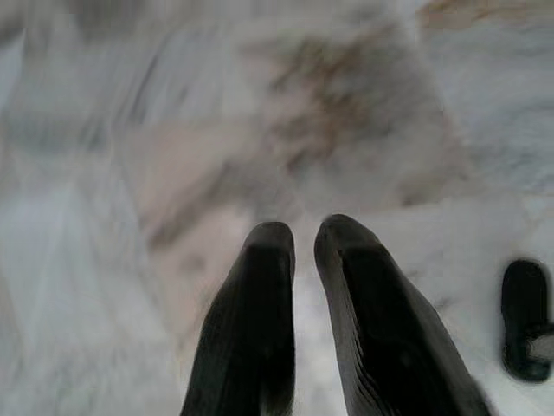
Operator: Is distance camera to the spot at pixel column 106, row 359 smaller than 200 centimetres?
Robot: yep
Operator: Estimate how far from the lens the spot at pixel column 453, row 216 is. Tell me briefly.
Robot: The spot at pixel column 453, row 216 sits about 64.8 centimetres away.
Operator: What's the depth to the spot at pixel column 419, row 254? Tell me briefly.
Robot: I'd estimate 64.5 centimetres.
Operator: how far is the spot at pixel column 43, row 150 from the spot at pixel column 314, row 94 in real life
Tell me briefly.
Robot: 66.7 centimetres
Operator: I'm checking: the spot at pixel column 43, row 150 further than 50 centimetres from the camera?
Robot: yep
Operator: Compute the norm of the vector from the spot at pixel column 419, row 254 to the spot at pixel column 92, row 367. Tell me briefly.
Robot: That's roughly 71.3 centimetres.
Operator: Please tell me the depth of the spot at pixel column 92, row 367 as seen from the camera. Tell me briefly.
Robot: Estimated at 74.9 centimetres.
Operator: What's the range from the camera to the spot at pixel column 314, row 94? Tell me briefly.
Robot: The spot at pixel column 314, row 94 sits about 75.9 centimetres away.
